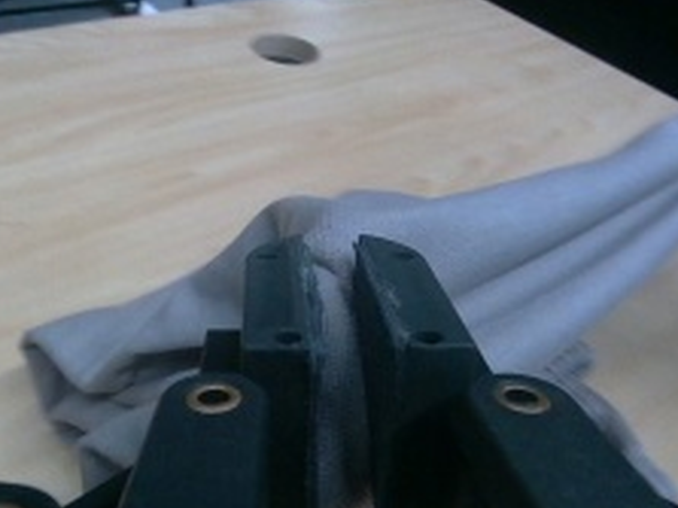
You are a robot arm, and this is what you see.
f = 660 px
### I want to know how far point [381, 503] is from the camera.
80 mm

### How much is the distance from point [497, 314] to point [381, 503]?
84 mm

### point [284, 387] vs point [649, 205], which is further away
Point [649, 205]

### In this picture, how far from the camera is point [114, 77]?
409 mm

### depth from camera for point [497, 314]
156 mm

